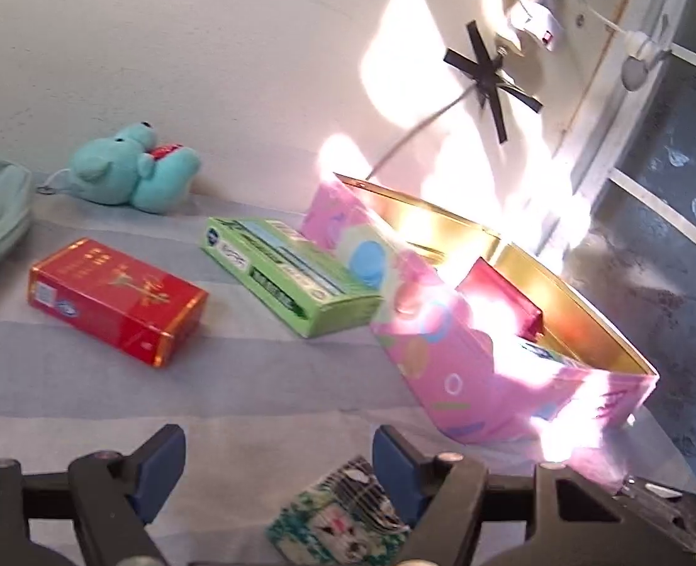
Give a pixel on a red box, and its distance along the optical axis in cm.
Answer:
(114, 301), 21.7 cm

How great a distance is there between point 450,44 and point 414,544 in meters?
0.589

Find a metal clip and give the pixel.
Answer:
[680, 506]

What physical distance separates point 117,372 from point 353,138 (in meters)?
0.419

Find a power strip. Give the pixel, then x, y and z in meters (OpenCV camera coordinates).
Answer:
(542, 2), at (0.267, -0.369, 0.504)

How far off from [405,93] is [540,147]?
0.320m

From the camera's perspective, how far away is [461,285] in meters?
0.515

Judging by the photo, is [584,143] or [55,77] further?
[584,143]

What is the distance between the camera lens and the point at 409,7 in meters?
0.474

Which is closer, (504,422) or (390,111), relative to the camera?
(504,422)

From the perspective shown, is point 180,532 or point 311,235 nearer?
point 180,532

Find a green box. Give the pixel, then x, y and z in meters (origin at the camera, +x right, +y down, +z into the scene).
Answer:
[290, 273], at (-0.039, -0.007, 0.319)

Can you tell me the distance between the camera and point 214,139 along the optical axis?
457mm

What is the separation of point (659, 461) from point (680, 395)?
258mm

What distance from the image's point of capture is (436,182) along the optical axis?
659 mm

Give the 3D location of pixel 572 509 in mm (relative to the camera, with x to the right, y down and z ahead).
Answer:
(47, 43, 79)

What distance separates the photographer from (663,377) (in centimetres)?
63.3

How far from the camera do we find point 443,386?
29.4 centimetres

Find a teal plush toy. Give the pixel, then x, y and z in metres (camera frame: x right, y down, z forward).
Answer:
(136, 169), at (-0.166, -0.095, 0.344)

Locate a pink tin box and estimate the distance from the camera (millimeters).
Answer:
(447, 361), 294 millimeters

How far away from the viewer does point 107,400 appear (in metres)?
0.190

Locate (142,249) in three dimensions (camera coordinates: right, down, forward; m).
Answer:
(-0.147, -0.027, 0.319)

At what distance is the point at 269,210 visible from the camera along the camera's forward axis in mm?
518
